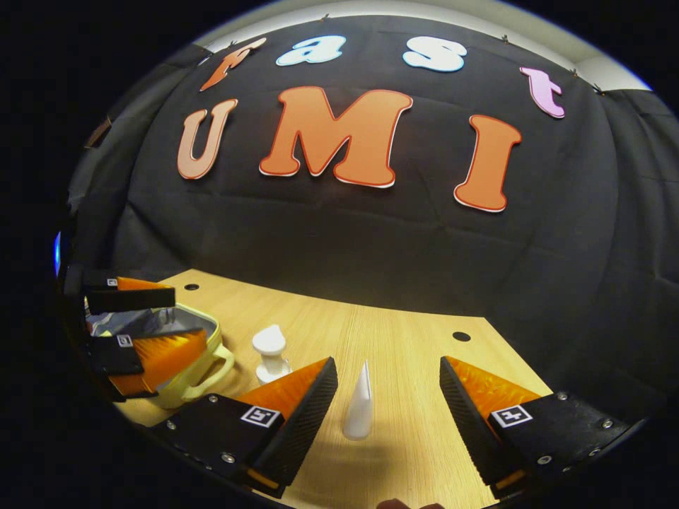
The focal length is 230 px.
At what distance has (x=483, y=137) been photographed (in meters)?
0.434

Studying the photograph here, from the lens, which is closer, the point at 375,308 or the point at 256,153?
the point at 256,153

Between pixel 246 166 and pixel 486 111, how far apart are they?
27.70 inches

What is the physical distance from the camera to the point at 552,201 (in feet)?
1.422

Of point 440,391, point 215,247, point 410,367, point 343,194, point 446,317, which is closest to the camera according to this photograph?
point 440,391

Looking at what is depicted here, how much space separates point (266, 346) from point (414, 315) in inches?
21.14

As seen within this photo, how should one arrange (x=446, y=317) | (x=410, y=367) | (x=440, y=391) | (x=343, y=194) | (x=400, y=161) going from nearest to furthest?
(x=440, y=391), (x=410, y=367), (x=400, y=161), (x=343, y=194), (x=446, y=317)

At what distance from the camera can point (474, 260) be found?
21.58 inches

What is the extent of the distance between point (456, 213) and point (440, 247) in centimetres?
11.2

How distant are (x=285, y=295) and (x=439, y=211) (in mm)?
538

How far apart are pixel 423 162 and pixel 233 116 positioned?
620 mm

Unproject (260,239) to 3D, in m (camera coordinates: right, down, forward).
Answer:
(-0.240, -0.052, 0.656)

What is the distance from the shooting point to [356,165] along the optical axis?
519 millimetres

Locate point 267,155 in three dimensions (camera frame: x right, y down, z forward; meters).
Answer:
(-0.215, -0.310, 0.561)

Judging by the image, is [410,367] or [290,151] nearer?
[410,367]

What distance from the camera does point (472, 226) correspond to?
515 millimetres

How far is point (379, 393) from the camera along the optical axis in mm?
329

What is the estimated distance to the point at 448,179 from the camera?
48.9 cm

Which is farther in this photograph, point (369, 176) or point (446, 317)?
point (446, 317)

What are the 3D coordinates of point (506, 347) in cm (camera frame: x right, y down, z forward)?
(43.4, 28.9, 43.6)

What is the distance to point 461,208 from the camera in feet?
1.657

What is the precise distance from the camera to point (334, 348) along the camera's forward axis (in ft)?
1.534

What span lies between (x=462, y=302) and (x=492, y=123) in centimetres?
62.6
